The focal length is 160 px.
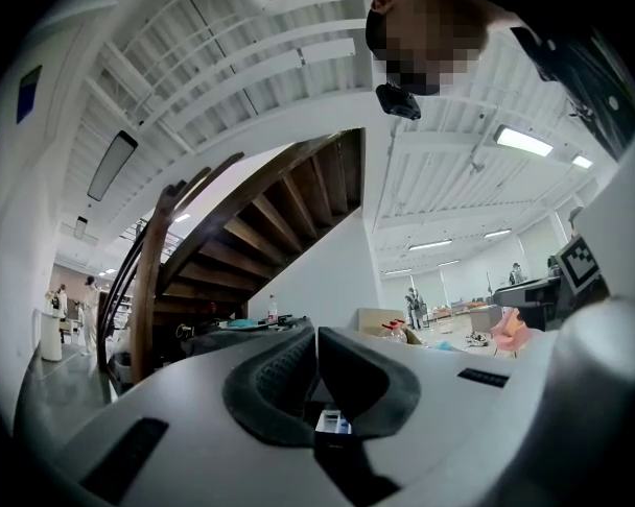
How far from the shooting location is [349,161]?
142.1 cm

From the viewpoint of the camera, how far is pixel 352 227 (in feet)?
7.012

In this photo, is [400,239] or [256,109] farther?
[400,239]

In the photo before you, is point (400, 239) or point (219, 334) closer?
point (219, 334)

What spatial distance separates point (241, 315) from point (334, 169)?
7.125ft

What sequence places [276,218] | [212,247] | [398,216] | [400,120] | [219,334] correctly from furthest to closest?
[398,216]
[276,218]
[212,247]
[400,120]
[219,334]

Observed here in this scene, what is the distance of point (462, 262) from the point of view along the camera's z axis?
4199 millimetres

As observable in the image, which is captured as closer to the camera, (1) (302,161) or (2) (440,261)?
(1) (302,161)

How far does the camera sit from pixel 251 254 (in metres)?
1.595

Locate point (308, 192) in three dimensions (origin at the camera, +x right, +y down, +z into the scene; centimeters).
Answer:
(-8.3, -57.3, 141.6)

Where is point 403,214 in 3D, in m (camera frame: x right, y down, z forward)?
(1.554, -0.704, 2.603)

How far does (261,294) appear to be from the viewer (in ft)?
6.706

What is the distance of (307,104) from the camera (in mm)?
769

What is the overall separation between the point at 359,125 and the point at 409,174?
3.783ft

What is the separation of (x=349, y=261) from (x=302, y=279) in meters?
0.650

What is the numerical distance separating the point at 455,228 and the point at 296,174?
12.735ft

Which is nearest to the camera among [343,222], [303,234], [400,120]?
[400,120]

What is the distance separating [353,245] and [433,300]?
4.464 metres

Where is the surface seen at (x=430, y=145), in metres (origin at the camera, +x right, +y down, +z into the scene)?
(1.033, -0.979, 1.084)

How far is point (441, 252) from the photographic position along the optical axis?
396.1 cm

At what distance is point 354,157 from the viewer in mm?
1375

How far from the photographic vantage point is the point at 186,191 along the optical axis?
1090 millimetres

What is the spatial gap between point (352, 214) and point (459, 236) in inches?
133.11
